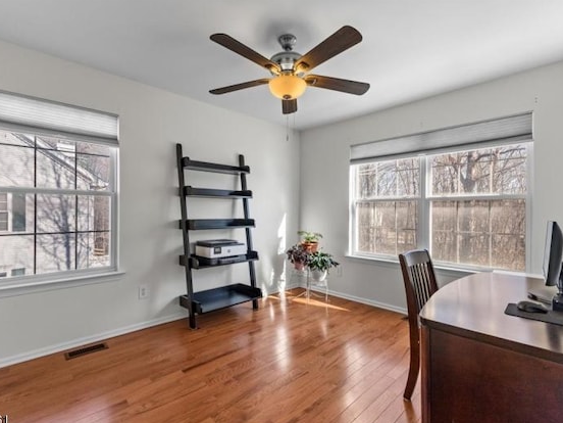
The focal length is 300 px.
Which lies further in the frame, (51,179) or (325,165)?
(325,165)

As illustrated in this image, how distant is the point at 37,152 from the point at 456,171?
3878 millimetres

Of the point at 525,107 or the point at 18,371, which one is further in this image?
the point at 525,107

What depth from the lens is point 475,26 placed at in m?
1.98

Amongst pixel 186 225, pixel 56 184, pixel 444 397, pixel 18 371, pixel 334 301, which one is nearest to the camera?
pixel 444 397

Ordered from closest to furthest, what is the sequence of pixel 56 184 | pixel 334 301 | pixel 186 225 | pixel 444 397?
pixel 444 397, pixel 56 184, pixel 186 225, pixel 334 301

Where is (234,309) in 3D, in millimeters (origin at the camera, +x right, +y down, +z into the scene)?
(-551, 1125, 3433)

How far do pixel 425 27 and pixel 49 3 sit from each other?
2368 millimetres

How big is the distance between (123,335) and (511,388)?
9.48 ft

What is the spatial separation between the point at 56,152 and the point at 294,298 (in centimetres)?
299

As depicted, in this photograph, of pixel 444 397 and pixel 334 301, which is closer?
pixel 444 397

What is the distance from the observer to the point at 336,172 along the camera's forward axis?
4073mm

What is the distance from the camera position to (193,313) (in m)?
2.90

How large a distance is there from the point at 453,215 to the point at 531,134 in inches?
37.7

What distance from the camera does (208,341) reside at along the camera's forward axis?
8.58ft

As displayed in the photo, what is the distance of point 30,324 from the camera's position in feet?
7.57

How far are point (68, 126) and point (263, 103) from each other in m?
1.89

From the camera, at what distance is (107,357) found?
2346 millimetres

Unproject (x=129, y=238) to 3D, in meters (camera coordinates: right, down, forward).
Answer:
(-1.46, 0.26, 2.83)

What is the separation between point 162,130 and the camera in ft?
10.0

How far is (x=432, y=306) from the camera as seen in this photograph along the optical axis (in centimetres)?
128

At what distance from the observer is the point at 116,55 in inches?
93.6

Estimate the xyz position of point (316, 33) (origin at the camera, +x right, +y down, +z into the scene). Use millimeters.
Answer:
(240, -1222, 2042)
